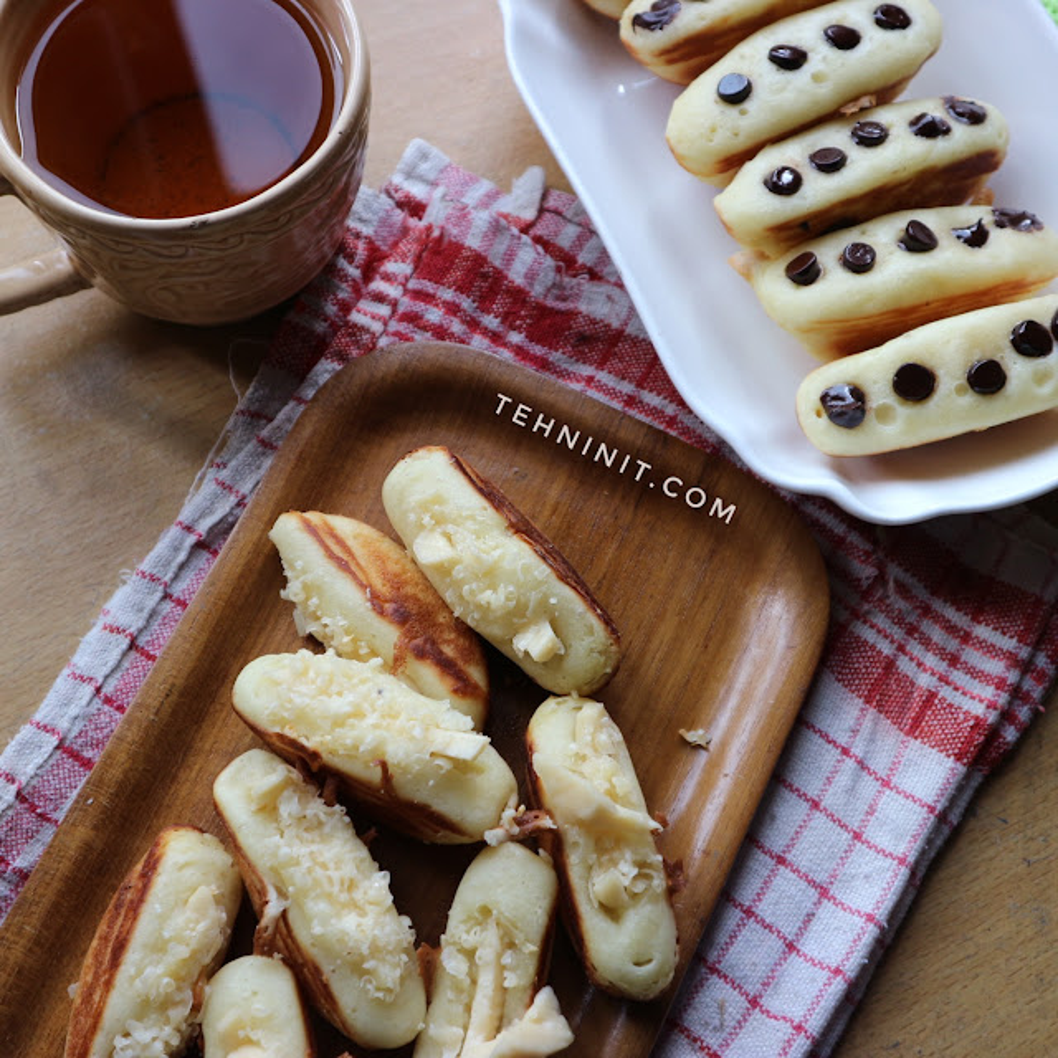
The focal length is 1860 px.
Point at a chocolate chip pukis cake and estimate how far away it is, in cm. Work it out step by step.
Position in the image: (865, 169)
Edge pixels: (719, 215), (1004, 126)
Span in pixels = sqrt((1004 - 719)**2 + (215 - 126)**2) = 299 px
Physical span ~ 8.2 cm
Depth = focal length * physical span / span in pixels = 1860 * 8.2 / 299 = 51.0 cm
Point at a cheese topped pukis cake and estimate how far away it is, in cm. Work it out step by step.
Position in the image: (602, 848)
Edge pixels: (559, 700), (645, 997)
Span in pixels = sqrt((645 - 559)**2 + (997 - 700)**2) = 309 px
Physical span ~ 8.2 cm
Depth = focal length * physical span / span in pixels = 1860 * 8.2 / 309 = 49.4 cm
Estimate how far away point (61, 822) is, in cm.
51.3
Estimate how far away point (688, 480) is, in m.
0.548
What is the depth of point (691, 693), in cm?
53.5
